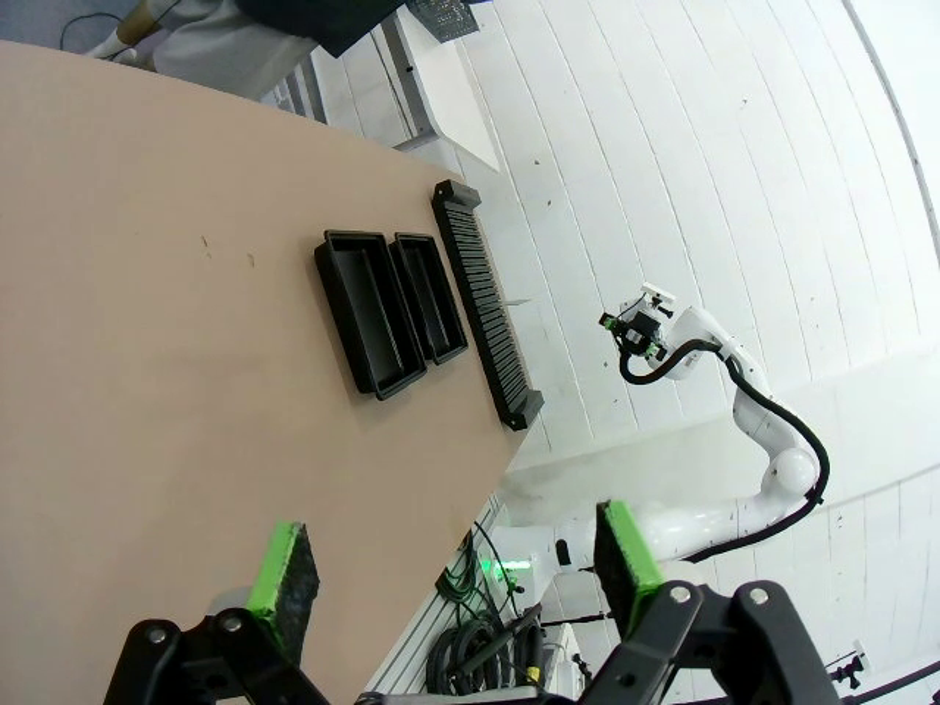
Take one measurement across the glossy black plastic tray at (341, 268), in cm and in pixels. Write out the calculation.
Physical size: about 18.9 cm
Edge pixels: (344, 232), (396, 393)
Size in pixels = sqrt((396 - 344)^2 + (393 - 232)^2) = 169 px
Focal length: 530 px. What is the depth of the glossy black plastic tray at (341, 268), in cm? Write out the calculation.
Distance = focal length * physical size / size in pixels = 530 * 18.9 / 169 = 59.3 cm
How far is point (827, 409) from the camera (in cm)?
178.5
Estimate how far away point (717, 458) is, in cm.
196.9
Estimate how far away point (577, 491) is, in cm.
217.5
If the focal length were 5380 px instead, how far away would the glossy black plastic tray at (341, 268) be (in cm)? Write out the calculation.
Distance = focal length * physical size / size in pixels = 5380 * 18.9 / 169 = 601.7 cm
